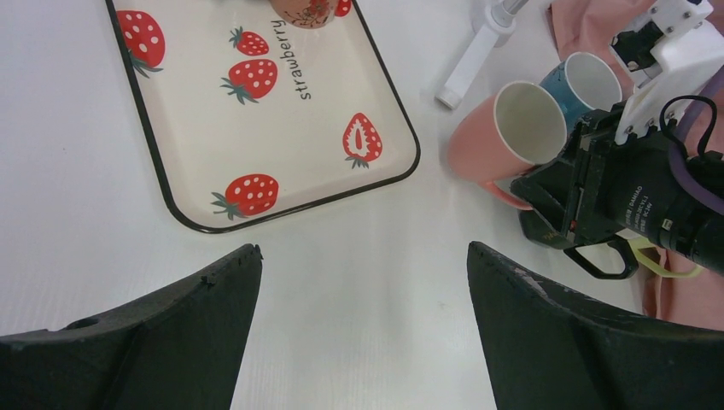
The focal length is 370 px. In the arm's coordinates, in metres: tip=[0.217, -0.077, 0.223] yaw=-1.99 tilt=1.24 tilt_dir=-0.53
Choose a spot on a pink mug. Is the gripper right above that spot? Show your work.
Pink mug: at (493, 131)
Where the gripper would land: (296, 300)
Offset right in the image ~ 0.149 m
Offset up in the image ~ 0.135 m
Image right, in the arm's axes = (cos(yaw), sin(yaw)) = (cos(-1.99), sin(-1.99)) = (-0.407, -0.913)
Image up, in the arm's axes = (-sin(yaw), cos(yaw)) = (0.913, -0.407)
Move = offset right * image right + offset up * image up = 0.149 * (-0.407, -0.913) + 0.135 * (0.913, -0.407) = (0.063, -0.191) m
Target = tip + move = (0.217, -0.077) + (0.063, -0.191) = (0.280, -0.268) m
Distance to move = sqrt(0.063**2 + (-0.191)**2) = 0.201 m
Lined up (within 0.02 m)? 0.201 >= 0.02, so no
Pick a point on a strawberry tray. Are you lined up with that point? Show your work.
Strawberry tray: at (280, 134)
Where the gripper would land: (296, 300)
Offset right in the image ~ -0.027 m
Offset up in the image ~ 0.166 m
Image right, in the arm's axes = (cos(yaw), sin(yaw)) = (cos(-1.99), sin(-1.99)) = (-0.407, -0.913)
Image up, in the arm's axes = (-sin(yaw), cos(yaw)) = (0.913, -0.407)
Move = offset right * image right + offset up * image up = -0.027 * (-0.407, -0.913) + 0.166 * (0.913, -0.407) = (0.163, -0.043) m
Target = tip + move = (0.217, -0.077) + (0.163, -0.043) = (0.380, -0.120) m
Distance to move = sqrt(0.163**2 + (-0.043)**2) = 0.169 m
Lined up (within 0.02 m)? 0.169 >= 0.02, so no
